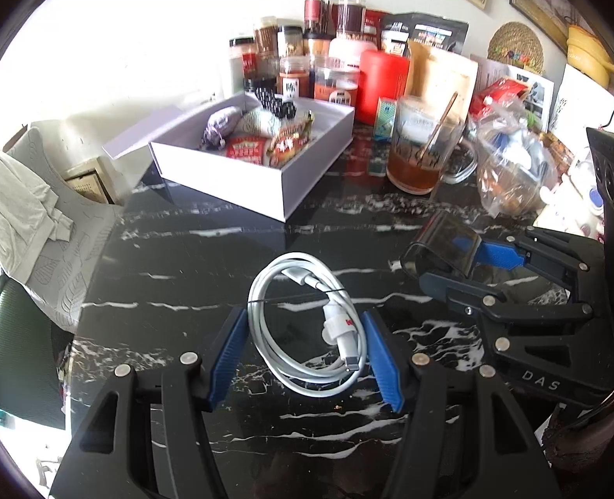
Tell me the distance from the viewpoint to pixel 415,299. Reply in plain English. Roughly 0.20 meters from the viewpoint.
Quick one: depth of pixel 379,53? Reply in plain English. 0.31 meters.
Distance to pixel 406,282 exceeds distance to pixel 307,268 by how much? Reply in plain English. Around 0.08 meters deeper.
